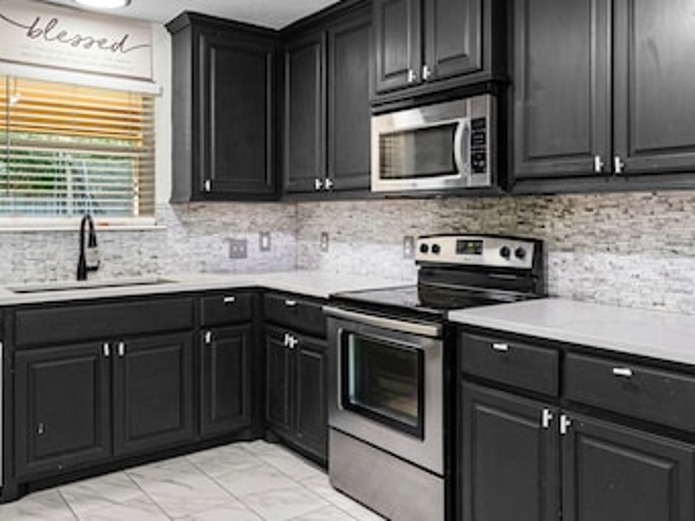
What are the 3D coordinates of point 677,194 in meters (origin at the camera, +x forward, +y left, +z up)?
(2.41, -1.25, 0.25)

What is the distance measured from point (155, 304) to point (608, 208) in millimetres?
2257

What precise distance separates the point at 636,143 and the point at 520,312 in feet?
2.47

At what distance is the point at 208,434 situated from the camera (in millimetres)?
3705

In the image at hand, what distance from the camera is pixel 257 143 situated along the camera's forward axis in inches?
164

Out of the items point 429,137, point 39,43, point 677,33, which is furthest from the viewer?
point 39,43

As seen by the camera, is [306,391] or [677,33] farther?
[306,391]

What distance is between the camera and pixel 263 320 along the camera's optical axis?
12.6 feet

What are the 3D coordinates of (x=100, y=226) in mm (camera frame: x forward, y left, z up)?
(3915, 1425, 206)

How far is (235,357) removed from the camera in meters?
3.78

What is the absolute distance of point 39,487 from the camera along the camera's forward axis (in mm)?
3304

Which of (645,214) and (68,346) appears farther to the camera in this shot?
(68,346)

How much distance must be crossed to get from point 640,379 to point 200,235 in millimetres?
3064

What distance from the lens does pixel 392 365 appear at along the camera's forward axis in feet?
9.28

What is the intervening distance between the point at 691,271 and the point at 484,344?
2.69 ft

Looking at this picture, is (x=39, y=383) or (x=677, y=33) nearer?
(x=677, y=33)

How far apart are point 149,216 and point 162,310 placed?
0.88 metres

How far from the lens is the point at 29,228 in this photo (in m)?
3.67

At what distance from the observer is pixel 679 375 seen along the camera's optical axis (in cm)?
181

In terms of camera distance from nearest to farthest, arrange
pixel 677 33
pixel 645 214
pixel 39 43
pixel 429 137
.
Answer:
pixel 677 33 < pixel 645 214 < pixel 429 137 < pixel 39 43

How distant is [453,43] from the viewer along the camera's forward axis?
9.19ft

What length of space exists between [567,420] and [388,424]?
2.97 feet

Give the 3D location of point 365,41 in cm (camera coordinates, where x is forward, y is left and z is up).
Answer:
(353, -10, 121)
